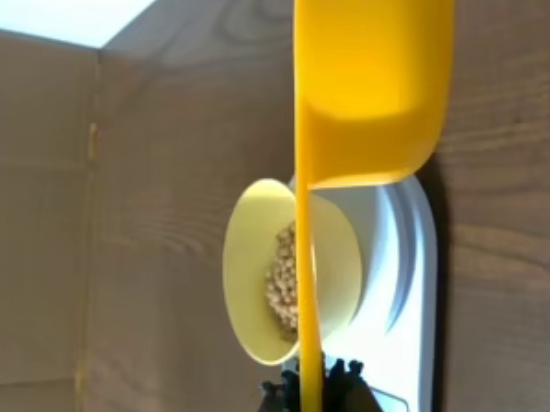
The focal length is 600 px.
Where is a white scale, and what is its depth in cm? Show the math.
Location: (387, 339)
Edge pixels: (331, 336), (434, 331)
Size in pixels = sqrt((434 - 331)**2 + (336 - 331)**2) = 103 px
True size ~ 6.6 cm
Distance from the camera = focal length * true size / size in pixels = 600 * 6.6 / 103 = 38.4 cm
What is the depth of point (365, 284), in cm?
37.5
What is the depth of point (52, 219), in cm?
105.2
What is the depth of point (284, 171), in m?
0.535
